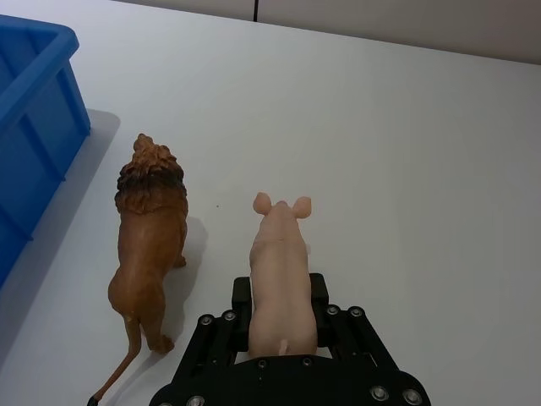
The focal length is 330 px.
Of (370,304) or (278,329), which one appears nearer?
(278,329)

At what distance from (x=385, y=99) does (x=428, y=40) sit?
5.97 inches

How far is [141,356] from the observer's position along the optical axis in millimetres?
164

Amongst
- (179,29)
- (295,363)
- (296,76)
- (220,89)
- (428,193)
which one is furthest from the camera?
(179,29)

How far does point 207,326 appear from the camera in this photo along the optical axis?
0.143 m

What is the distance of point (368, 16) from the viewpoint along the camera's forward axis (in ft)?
1.297

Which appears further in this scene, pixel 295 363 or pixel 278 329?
pixel 278 329

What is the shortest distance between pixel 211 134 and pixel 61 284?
15.0cm

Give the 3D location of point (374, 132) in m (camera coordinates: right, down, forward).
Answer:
(0.093, -0.063, 0.295)

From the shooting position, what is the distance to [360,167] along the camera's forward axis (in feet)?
0.871

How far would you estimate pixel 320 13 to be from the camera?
399 millimetres

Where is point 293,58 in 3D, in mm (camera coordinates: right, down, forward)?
(27, -157, 360)

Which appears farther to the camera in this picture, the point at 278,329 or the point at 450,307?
the point at 450,307

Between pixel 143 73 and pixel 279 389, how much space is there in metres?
0.304

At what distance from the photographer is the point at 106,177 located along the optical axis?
231 mm

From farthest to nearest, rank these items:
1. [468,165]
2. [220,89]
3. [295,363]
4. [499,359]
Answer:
[220,89]
[468,165]
[499,359]
[295,363]

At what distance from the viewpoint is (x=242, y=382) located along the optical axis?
0.105 metres

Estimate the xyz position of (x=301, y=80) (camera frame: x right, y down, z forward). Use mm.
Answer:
(33, -123, 334)

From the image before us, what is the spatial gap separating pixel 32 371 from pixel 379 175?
9.71 inches

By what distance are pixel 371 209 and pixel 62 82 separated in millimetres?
223

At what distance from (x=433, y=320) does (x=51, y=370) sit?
0.662 feet

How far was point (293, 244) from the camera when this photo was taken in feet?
0.542

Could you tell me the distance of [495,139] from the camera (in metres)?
0.308
